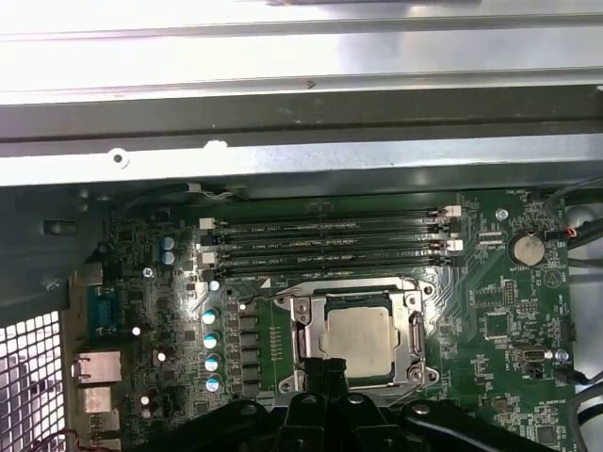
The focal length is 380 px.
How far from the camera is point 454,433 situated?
96 mm

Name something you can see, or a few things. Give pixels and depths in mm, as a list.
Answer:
- green board (509, 330): 242 mm

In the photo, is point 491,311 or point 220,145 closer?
point 220,145

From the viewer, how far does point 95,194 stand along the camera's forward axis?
0.17 meters

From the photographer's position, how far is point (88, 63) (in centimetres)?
25.5

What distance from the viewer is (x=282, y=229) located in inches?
9.27

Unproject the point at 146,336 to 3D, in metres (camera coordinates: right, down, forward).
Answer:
(-0.095, 0.066, 0.232)

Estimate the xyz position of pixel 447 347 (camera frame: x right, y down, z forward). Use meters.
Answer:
(0.095, 0.076, 0.240)

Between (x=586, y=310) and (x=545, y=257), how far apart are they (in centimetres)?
5.6

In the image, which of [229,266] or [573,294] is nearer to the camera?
[229,266]

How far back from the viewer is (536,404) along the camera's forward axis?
24.2 centimetres

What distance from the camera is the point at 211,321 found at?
227 mm

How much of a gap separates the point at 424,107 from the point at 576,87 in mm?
38

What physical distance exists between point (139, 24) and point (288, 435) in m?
0.28

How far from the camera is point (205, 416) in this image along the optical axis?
4.09 inches

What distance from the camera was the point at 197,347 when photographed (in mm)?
234

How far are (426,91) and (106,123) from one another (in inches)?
2.96

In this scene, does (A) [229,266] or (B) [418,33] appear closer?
(A) [229,266]
